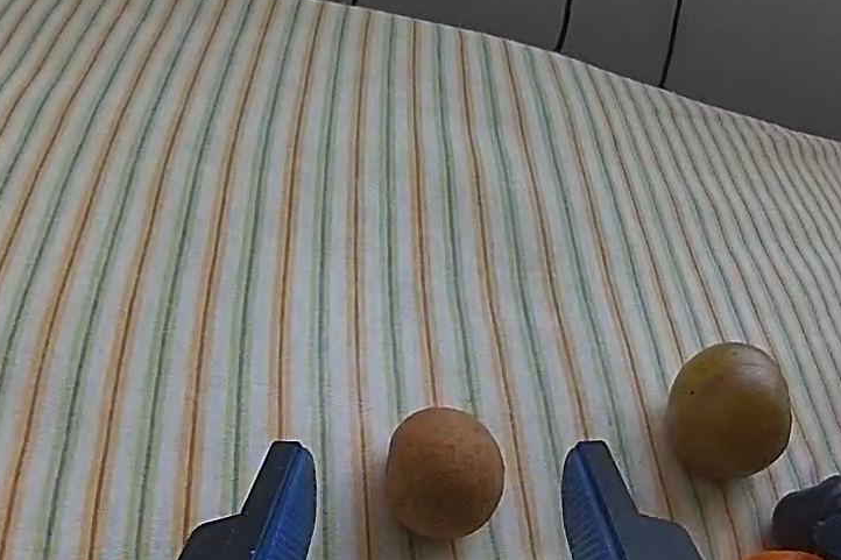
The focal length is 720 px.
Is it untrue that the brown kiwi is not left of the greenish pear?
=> yes
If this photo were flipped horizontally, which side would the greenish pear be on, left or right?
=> left
